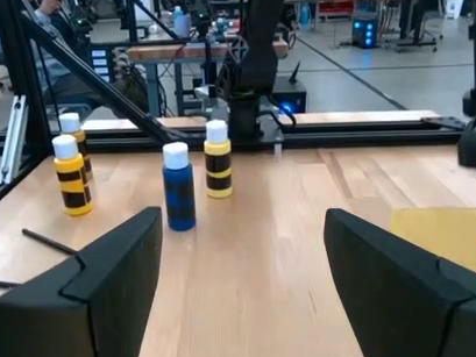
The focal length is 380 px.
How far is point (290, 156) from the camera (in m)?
0.615
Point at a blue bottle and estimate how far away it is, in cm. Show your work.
Position in the image: (176, 166)
Endpoints: (175, 143), (182, 230)
Size in pixels = sqrt((182 - 175)^2 + (230 - 143)^2) = 87 px
Physical size ≈ 10.2 cm
Distance = focal length * physical size / size in pixels = 380 * 10.2 / 87 = 44.6 cm
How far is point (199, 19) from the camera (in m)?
1.823
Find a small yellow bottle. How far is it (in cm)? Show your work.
Position in the image: (68, 157)
Endpoints: (62, 135), (80, 214)
Size in pixels = sqrt((80 - 62)^2 + (214 - 135)^2) = 81 px
Physical size ≈ 10.2 cm
Distance = focal length * physical size / size in pixels = 380 * 10.2 / 81 = 47.9 cm
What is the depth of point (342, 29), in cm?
579.1
